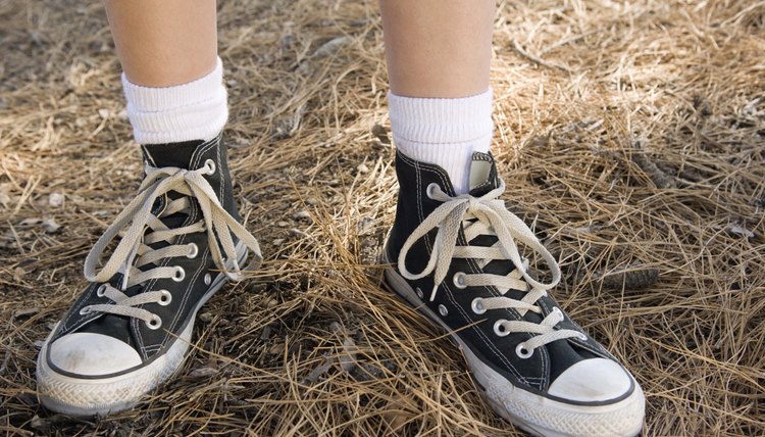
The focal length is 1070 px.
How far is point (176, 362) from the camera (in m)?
0.873
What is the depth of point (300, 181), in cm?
111.9
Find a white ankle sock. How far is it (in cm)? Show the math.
Pixel: (443, 132)
Opposite edges: (390, 115), (490, 144)
Size in the image = √((490 − 390)² + (144 − 115)²) = 104 px
Actual size ≈ 8.1 cm
Depth = focal length × actual size ÷ size in the image = 1070 × 8.1 ÷ 104 = 83.3 cm
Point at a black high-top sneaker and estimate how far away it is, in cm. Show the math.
Pixel: (147, 283)
Opposite edges: (71, 414), (224, 148)
Size in the image = √((224 − 71)² + (414 − 148)²) = 307 px
Actual size ≈ 25.3 cm
Depth = focal length × actual size ÷ size in the image = 1070 × 25.3 ÷ 307 = 88.2 cm
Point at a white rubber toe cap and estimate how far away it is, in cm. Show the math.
Pixel: (92, 354)
Opposite edges: (50, 351), (140, 357)
Size in the image = √((140 − 50)² + (357 − 351)²) = 90 px
Actual size ≈ 7.0 cm
Depth = focal length × actual size ÷ size in the image = 1070 × 7.0 ÷ 90 = 83.2 cm
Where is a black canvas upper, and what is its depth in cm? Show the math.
Pixel: (462, 299)
Opposite edges: (397, 154), (550, 383)
Size in the image = √((550 − 397)² + (383 − 154)²) = 275 px
Actual size ≈ 21.8 cm
Depth = focal length × actual size ÷ size in the image = 1070 × 21.8 ÷ 275 = 84.8 cm
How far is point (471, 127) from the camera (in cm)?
83.0
